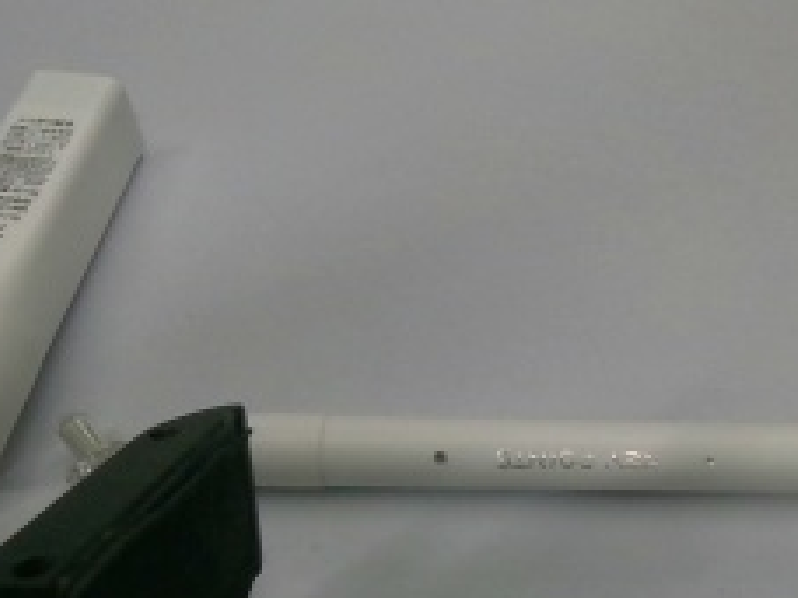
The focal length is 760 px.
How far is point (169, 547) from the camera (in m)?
0.07
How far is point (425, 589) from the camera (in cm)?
12.9
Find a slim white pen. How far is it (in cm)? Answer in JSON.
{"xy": [589, 456], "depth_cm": 13.9}
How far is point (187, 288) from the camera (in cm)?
15.8
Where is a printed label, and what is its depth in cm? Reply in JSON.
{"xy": [12, 176], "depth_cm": 14.2}
